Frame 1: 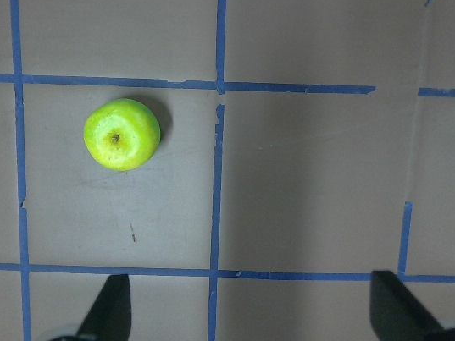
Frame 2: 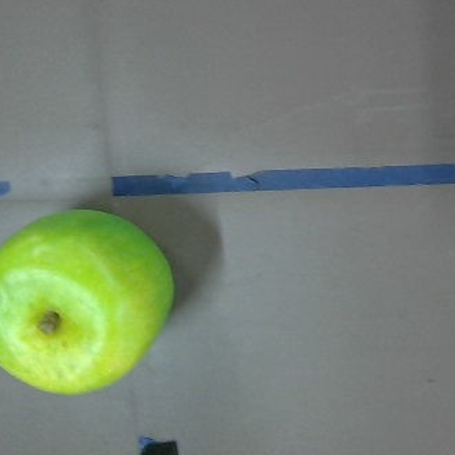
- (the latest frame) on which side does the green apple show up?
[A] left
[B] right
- [A]
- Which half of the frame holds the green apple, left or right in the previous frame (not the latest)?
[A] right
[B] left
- [B]
